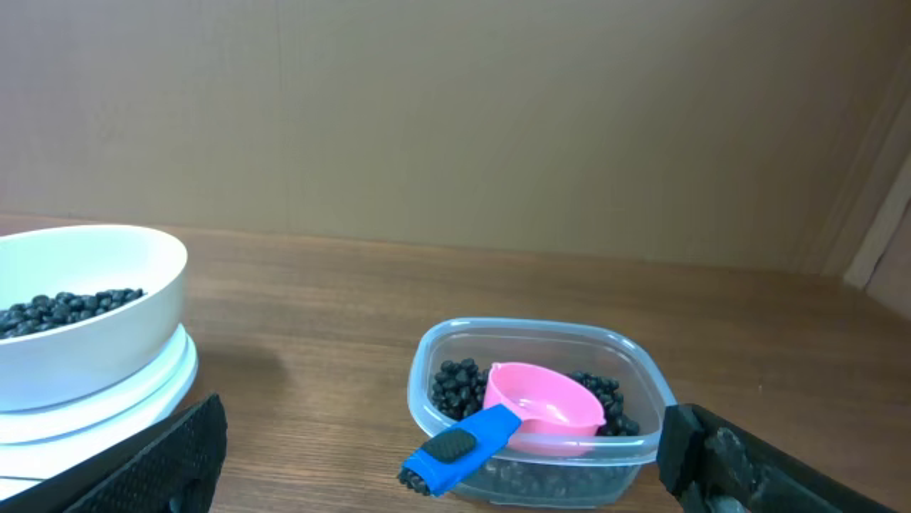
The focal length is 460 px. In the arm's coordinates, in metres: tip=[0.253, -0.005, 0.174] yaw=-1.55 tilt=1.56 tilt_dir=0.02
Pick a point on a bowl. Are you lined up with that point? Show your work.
Bowl: pixel (61, 362)
Where the gripper would land, going straight down: below the image
Error right in the image: about -0.214 m
Error up in the image: about 0.137 m
Image right, in the arm's axes = (cos(yaw), sin(yaw)) = (cos(-1.55), sin(-1.55)) = (0.021, -1.000)
Image up, in the arm's axes = (-sin(yaw), cos(yaw)) = (1.000, 0.021)
Move = error right * image right + error up * image up = -0.214 * (0.021, -1.000) + 0.137 * (1.000, 0.021) = (0.133, 0.217) m
Target = tip + move = (0.253, -0.005) + (0.133, 0.217) = (0.386, 0.212) m
Distance to move = sqrt(0.133^2 + 0.217^2) = 0.255 m
Lined up (within 0.02 m)? 0.255 >= 0.02, so no
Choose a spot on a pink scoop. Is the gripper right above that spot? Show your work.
Pink scoop: pixel (555, 405)
Where the gripper would land, going straight down: below the image
Error right in the image: about 0.081 m
Error up in the image: about 0.168 m
Image right, in the arm's axes = (cos(yaw), sin(yaw)) = (cos(-1.55), sin(-1.55)) = (0.021, -1.000)
Image up, in the arm's axes = (-sin(yaw), cos(yaw)) = (1.000, 0.021)
Move = error right * image right + error up * image up = 0.081 * (0.021, -1.000) + 0.168 * (1.000, 0.021) = (0.170, -0.077) m
Target = tip + move = (0.253, -0.005) + (0.170, -0.077) = (0.423, -0.082) m
Distance to move = sqrt(0.170^2 + (-0.077)^2) = 0.187 m
Lined up (within 0.02 m)? 0.187 >= 0.02, so no
